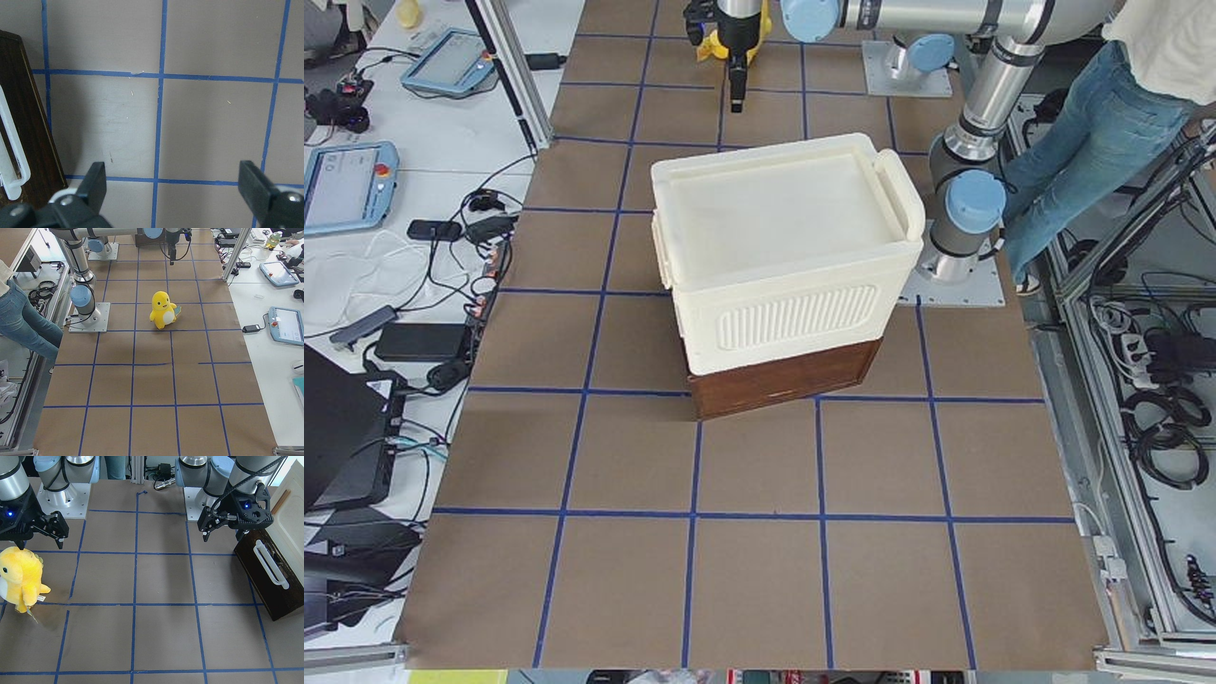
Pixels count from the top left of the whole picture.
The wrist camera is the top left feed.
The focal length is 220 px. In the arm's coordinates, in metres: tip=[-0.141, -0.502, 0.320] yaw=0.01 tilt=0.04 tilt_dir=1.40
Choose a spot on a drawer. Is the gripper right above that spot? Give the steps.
Drawer: pixel (35, 132)
Going straight down, the gripper lands at: (163, 106)
Gap right in the image ≈ -0.249 m
Gap up in the image ≈ -0.041 m
Image right, in the arm's axes = (cos(yaw), sin(yaw)) = (cos(0.01), sin(0.01)) = (1.000, 0.010)
Image up, in the arm's axes = (-sin(yaw), cos(yaw)) = (-0.010, 1.000)
Move = gap right * image right + gap up * image up = -0.249 * (1.000, 0.010) + (-0.041) * (-0.010, 1.000) = (-0.249, -0.043) m
New position = tip + move = (-0.141, -0.502) + (-0.249, -0.043) = (-0.390, -0.545) m
Length of the move = sqrt((-0.249)^2 + (-0.043)^2) = 0.253 m
Lined up (within 0.02 m)? 0.253 >= 0.02, so no
